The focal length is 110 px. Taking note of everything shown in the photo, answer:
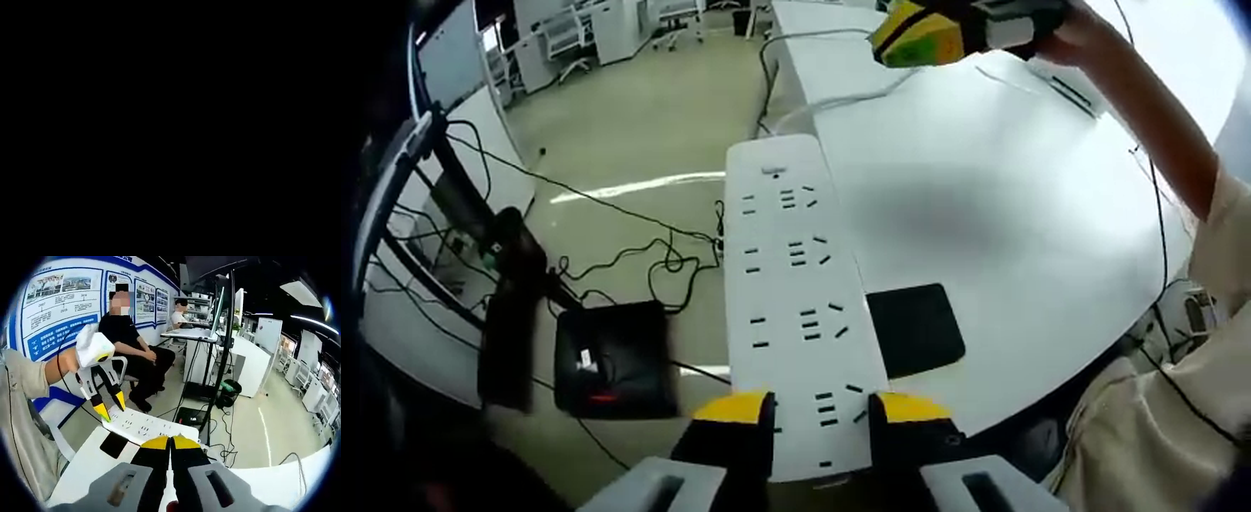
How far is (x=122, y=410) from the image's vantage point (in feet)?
0.846

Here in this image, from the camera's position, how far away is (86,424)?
0.980m

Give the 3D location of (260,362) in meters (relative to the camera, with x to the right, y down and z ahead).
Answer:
(1.216, -0.310, 1.129)

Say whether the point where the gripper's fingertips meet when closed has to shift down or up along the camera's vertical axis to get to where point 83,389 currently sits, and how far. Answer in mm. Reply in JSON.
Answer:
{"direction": "up", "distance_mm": 47}

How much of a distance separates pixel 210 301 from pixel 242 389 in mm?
3788

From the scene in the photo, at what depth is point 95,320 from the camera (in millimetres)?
1075

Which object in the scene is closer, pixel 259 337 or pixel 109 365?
pixel 109 365

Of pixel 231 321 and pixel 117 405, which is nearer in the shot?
pixel 117 405

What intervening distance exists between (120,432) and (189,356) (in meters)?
1.383

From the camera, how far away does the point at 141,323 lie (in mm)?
2186

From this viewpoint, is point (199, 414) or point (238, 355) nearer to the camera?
point (199, 414)

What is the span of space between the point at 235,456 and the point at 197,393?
0.902m

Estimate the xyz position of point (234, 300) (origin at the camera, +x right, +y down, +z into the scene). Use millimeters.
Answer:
(339, -448, 387)

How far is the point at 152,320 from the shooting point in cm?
265.6

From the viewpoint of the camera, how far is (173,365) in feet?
7.273

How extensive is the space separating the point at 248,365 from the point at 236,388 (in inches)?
15.03

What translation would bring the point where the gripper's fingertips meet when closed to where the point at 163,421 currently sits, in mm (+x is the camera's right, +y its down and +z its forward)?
(-28, 28, 117)

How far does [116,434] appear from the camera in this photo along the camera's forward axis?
212mm

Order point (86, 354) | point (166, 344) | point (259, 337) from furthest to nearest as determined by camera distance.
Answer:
1. point (166, 344)
2. point (259, 337)
3. point (86, 354)

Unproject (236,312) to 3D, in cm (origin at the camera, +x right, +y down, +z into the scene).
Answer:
(164.6, -182.9, 201.7)

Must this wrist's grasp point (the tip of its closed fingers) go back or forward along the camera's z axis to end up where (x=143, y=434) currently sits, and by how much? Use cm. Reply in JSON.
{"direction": "forward", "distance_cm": 8.1}

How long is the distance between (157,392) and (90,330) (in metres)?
1.393

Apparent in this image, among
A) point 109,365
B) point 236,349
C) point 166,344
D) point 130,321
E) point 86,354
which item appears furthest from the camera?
point 166,344

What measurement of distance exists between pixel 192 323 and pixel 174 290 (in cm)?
422.3

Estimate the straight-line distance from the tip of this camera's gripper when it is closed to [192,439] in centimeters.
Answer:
10.3

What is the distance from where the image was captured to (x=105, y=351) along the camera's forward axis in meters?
0.170

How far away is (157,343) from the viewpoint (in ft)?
10.864
